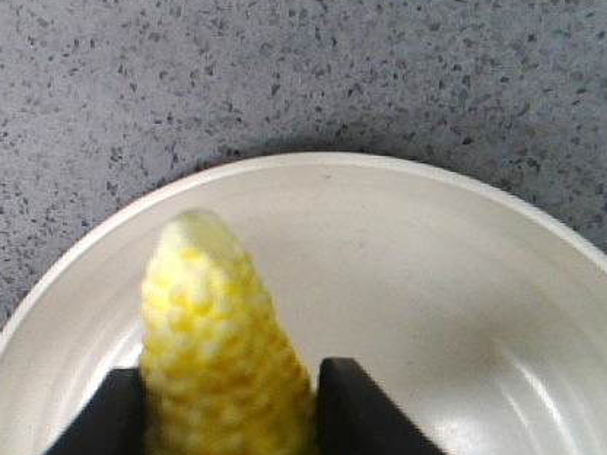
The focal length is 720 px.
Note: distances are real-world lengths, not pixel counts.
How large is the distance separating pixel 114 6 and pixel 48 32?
2.3 centimetres

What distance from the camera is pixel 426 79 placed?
0.687ft

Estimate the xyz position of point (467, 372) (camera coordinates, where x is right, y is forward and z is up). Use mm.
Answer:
(43, 198, -39)

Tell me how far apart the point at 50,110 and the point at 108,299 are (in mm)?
66

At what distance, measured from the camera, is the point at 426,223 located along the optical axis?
0.626 feet

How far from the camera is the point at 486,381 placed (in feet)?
0.646

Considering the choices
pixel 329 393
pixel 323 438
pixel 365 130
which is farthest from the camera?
pixel 365 130

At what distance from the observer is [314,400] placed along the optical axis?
0.113 m

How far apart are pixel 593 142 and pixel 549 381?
0.066 meters

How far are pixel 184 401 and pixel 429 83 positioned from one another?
137 millimetres

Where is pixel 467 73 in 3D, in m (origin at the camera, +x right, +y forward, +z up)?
(0.045, 0.209, 0.043)

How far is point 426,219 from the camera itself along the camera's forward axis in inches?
7.48

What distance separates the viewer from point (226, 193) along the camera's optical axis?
0.627 ft

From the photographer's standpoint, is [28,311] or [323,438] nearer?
[323,438]

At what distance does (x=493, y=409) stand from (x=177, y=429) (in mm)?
126

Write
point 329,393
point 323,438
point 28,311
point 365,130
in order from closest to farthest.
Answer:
1. point 323,438
2. point 329,393
3. point 28,311
4. point 365,130

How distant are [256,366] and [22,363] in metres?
0.116

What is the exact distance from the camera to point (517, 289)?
19.1 cm

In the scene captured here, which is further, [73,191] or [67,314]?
[73,191]

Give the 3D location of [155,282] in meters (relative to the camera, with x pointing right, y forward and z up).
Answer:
(-0.022, 0.107, -0.008)

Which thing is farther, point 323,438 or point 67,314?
point 67,314

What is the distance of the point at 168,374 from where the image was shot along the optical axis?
0.337 feet

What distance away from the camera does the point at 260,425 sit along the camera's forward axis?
101mm
